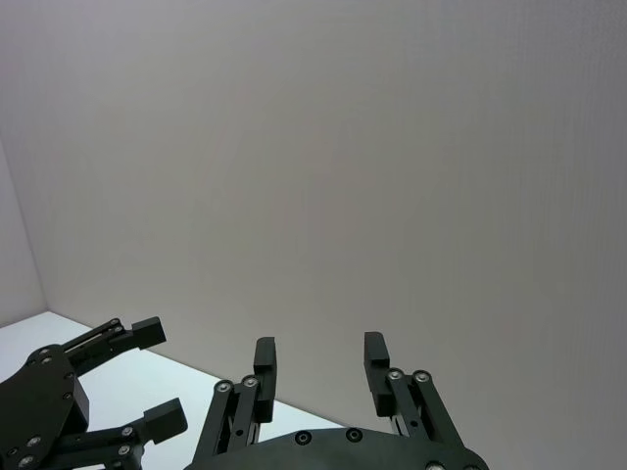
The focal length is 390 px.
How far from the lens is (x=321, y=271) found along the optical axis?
385mm

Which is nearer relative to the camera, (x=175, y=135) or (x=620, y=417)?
(x=620, y=417)

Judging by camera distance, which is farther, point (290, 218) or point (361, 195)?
point (290, 218)

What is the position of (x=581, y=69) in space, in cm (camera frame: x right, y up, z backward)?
(16.2, 10.0, -22.8)

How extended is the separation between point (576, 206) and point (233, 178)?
0.312m

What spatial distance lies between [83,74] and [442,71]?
0.482 m

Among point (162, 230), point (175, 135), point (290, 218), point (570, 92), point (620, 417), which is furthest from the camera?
point (162, 230)

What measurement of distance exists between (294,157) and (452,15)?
0.173 metres

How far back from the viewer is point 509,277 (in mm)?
286

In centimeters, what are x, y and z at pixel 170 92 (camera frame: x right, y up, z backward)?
(-15.6, 16.1, -43.1)

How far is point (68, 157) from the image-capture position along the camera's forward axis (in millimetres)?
604

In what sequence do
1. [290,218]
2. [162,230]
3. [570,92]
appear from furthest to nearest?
[162,230] → [290,218] → [570,92]

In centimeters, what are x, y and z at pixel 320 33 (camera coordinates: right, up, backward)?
(0.9, 16.7, -31.8)

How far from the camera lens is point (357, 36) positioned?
0.302 m

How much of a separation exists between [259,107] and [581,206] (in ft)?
0.918

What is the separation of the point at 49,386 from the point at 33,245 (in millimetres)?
718

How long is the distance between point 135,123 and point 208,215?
155 mm

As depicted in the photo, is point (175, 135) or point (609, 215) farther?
point (175, 135)

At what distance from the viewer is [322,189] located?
0.359 m

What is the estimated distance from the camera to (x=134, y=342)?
261 mm

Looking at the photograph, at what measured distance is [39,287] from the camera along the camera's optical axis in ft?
2.644

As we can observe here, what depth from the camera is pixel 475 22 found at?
254mm

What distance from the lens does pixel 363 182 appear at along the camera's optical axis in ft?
1.095
